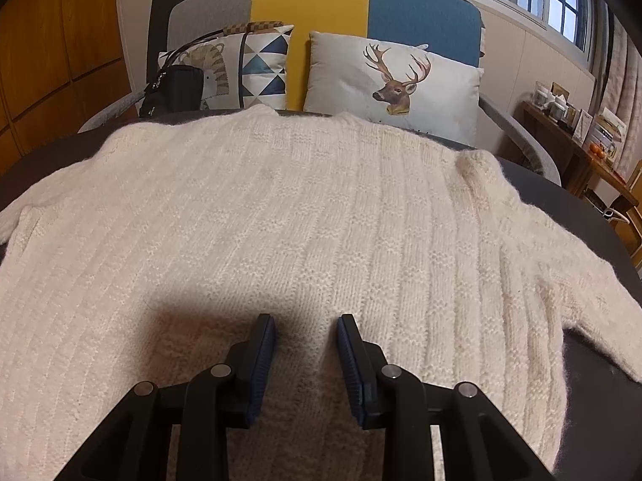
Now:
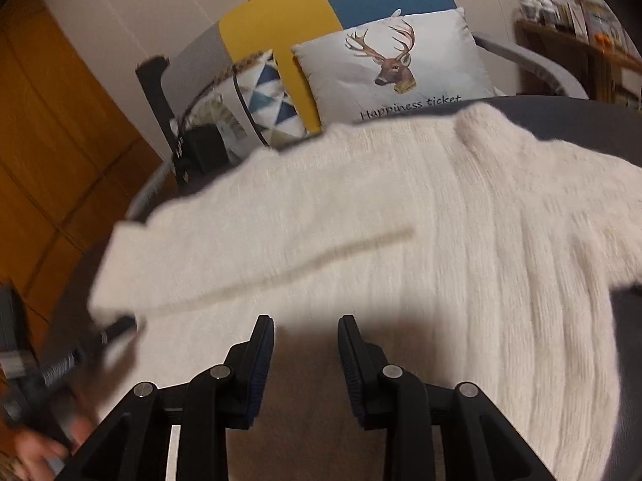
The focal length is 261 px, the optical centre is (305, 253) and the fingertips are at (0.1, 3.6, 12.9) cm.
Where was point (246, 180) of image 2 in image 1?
[243, 125]
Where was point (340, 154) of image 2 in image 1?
[348, 141]
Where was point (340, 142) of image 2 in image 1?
[350, 130]
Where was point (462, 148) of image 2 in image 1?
[460, 179]
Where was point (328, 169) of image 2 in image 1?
[335, 149]
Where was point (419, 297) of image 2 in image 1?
[414, 287]
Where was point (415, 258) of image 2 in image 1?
[413, 253]
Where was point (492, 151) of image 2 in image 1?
[487, 193]
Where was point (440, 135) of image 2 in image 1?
[442, 163]
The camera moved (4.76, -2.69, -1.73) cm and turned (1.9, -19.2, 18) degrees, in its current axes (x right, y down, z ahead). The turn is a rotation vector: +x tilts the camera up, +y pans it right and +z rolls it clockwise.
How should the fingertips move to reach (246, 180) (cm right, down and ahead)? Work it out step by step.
Match in image 1: (243, 125)
Lens distortion: too large to triangulate
Depth ≈ 27.4 cm
Right of the camera ≈ -6.5 cm
Down from the camera ≈ -8.0 cm
From the fingertips = (right, down, depth) − fingertips = (-6.5, -8.0, 27.4) − (0.1, 3.6, 12.9) = (-6.6, -11.6, 14.5) cm
Between the fingers? no
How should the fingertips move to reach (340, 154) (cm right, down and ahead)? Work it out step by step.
Match in image 1: (348, 141)
Lens distortion: small
Without the rotation = (348, 141) rotated by (-1.9, 19.2, -18) degrees = (403, 118)
Disparity in x = 403 − 340 = 63 px
Pixels from centre = 403 − 305 = 98 px
Depth = (focal length × move right − pixels from centre × move ahead) / disparity = (261 × 4.76 − 98 × (-1.73)) / 63 = (1242.36 − (-169.54)) / 63 = 1411.9 / 63 = 22.4 cm
Right of the camera ≈ 3.2 cm
Down from the camera ≈ -9.0 cm
From the fingertips = (right, down, depth) − fingertips = (3.2, -9.0, 22.4) − (0.1, 3.6, 12.9) = (3.1, -12.6, 9.5) cm
Between the fingers? no
